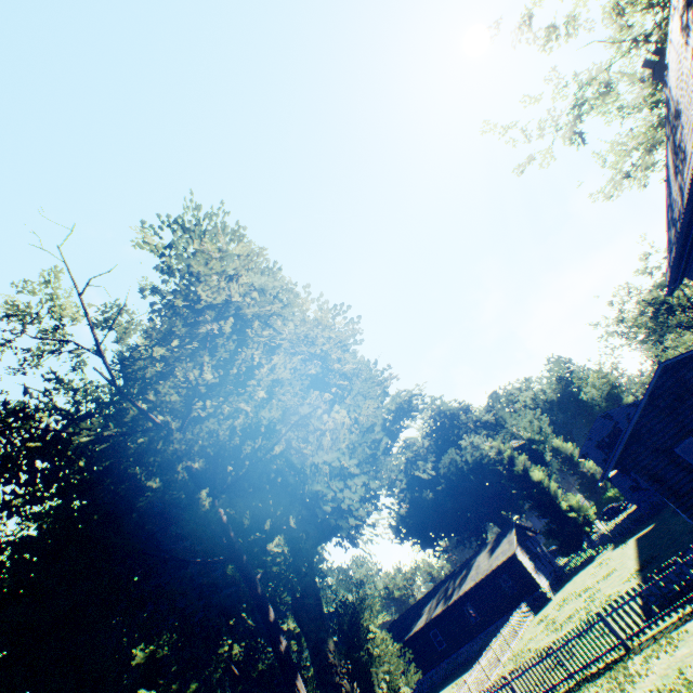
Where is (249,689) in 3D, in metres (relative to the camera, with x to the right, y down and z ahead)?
(-11.86, 41.94, 42.41)

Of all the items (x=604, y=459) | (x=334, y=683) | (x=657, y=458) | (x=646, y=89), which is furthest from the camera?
(x=604, y=459)

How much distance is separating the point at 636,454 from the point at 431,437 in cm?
4204

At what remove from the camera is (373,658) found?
18.9 metres

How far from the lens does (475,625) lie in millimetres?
34625

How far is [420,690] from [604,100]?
56.7m

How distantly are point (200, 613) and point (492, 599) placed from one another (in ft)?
98.3

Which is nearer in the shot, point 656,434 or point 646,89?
point 656,434

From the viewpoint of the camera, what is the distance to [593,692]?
1192cm

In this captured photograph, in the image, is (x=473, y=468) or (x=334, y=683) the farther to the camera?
(x=473, y=468)

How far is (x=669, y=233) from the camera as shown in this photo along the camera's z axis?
9.55 meters

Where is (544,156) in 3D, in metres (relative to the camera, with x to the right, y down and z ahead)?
(12.07, -11.61, 21.17)

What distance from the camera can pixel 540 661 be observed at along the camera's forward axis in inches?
566

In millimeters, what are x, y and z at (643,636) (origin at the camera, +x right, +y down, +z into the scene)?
(11131, 10848, 12977)

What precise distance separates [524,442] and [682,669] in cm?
4931

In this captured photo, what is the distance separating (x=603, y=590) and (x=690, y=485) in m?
10.5

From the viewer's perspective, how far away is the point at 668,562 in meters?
12.9

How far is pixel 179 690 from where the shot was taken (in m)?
39.0

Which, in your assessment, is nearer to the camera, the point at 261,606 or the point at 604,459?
the point at 261,606

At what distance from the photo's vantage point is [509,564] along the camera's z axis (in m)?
34.2

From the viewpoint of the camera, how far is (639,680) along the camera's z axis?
10562mm

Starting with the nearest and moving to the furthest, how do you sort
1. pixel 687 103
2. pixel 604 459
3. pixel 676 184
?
1. pixel 687 103
2. pixel 676 184
3. pixel 604 459

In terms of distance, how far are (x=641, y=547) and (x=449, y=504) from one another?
25292 mm
